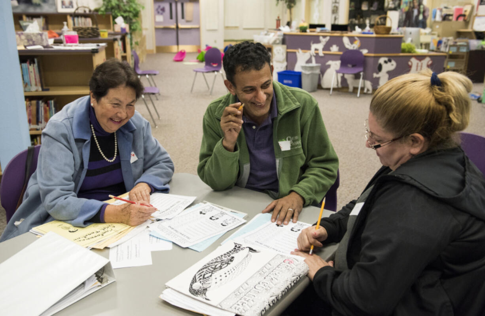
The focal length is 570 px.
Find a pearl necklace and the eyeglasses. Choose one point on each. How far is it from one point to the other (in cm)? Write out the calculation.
Pearl necklace: pixel (100, 148), depth ≈ 185.3 cm
Eyeglasses: pixel (370, 138), depth ≈ 140.0 cm
Difference across the image ≈ 77.8 cm
Depth difference = 185.3 − 140.0 = 45.3 cm
Total distance = √(difference across the image² + depth difference²) = √(77.8² + 45.3²) = 90.0 cm
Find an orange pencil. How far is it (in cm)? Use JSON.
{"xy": [318, 222], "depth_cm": 153.5}
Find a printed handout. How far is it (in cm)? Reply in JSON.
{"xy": [197, 225], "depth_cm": 162.0}
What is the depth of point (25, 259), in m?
1.40
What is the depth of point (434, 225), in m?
1.22
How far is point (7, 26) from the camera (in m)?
2.51
